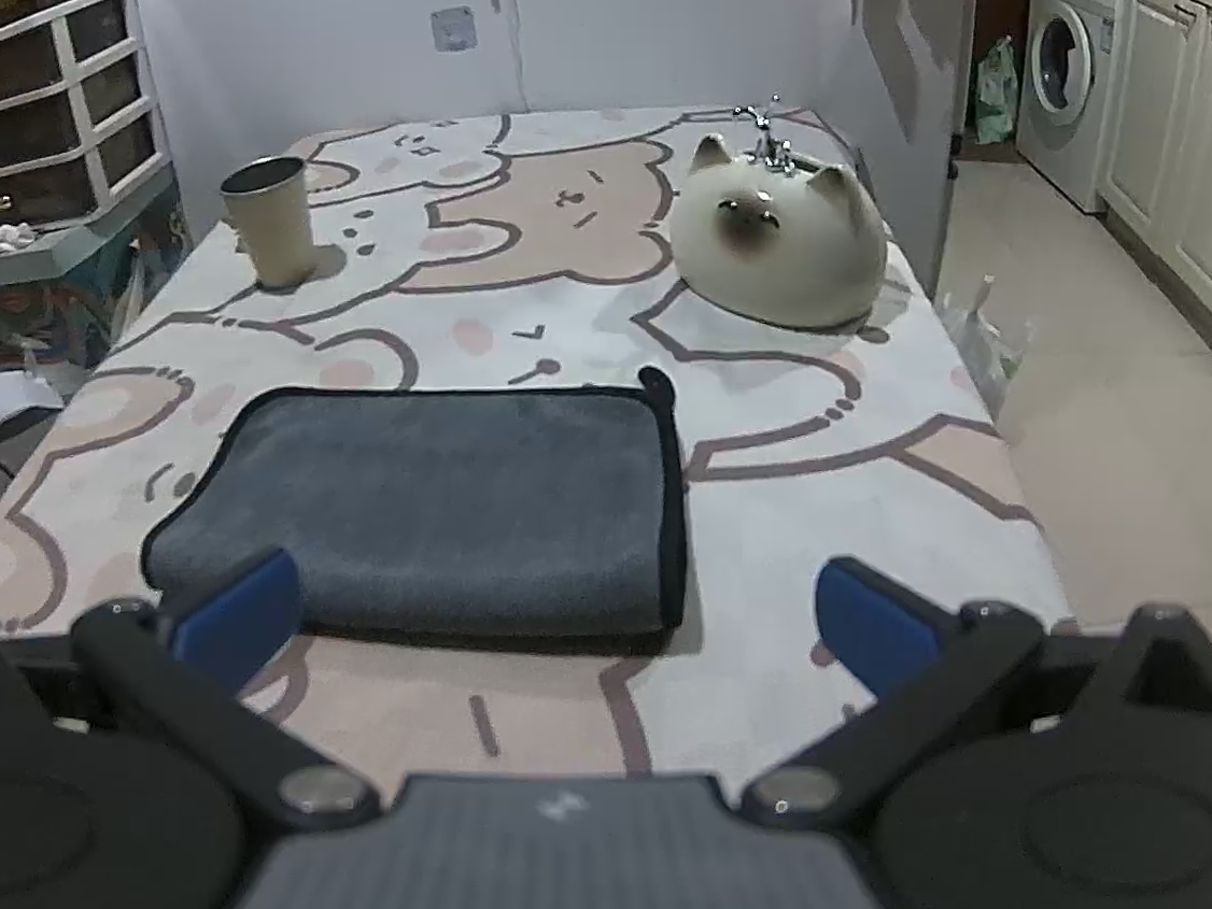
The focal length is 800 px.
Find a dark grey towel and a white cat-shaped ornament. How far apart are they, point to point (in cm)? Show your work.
Dark grey towel: pixel (520, 511), depth ≈ 44.8 cm
White cat-shaped ornament: pixel (784, 239), depth ≈ 55.5 cm
Difference across the image ≈ 25.3 cm
Depth difference = 55.5 - 44.8 = 10.7 cm
Total distance = √(difference across the image² + depth difference²) = √(25.3² + 10.7²) = 27.5 cm
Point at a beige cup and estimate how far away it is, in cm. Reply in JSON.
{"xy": [264, 196], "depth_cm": 64.8}
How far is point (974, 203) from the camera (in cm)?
236.8
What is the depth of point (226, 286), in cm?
72.5
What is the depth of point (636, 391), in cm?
52.2
